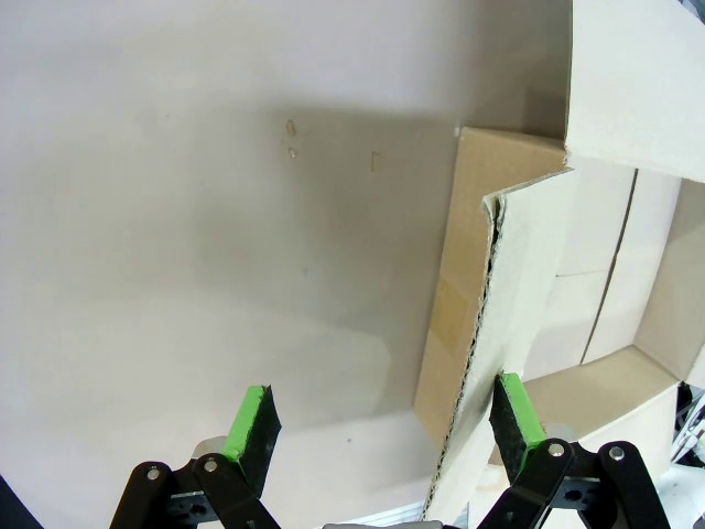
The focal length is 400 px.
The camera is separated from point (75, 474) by 27 cm.
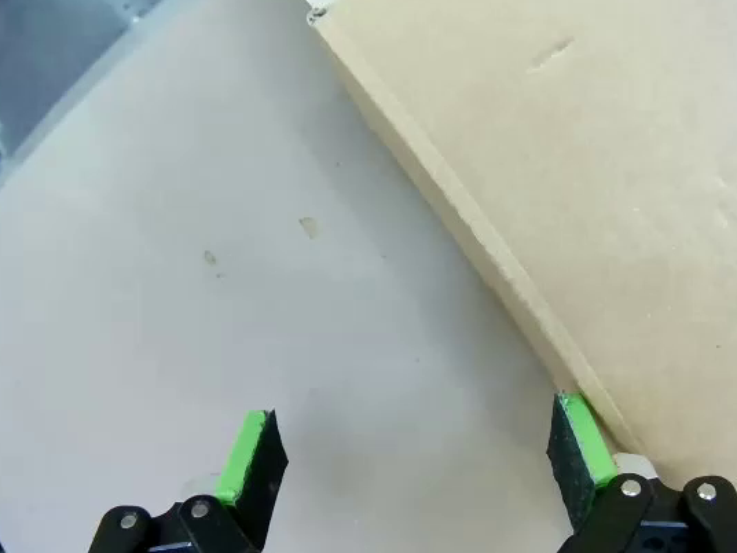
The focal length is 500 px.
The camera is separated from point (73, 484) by 28 cm.
